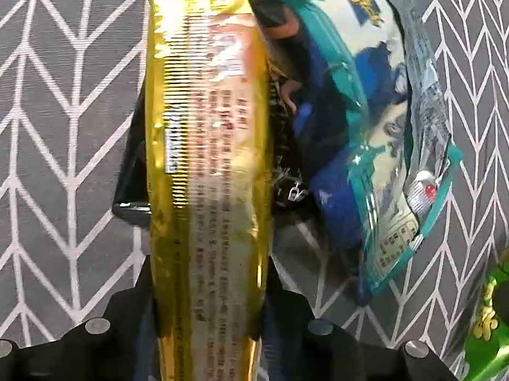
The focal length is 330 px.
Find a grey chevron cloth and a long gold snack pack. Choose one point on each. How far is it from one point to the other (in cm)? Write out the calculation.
Grey chevron cloth: at (7, 75), depth ≈ 9.6 cm
Long gold snack pack: at (206, 66), depth ≈ 7.9 cm
Difference in the image plane ≈ 7.0 cm
Depth difference = 9.6 − 7.9 = 1.7 cm
Distance = √(difference in the image plane² + depth difference²) = √(7.0² + 1.7²) = 7.2 cm
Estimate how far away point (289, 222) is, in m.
0.110
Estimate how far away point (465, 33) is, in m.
0.115
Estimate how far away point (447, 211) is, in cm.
11.7
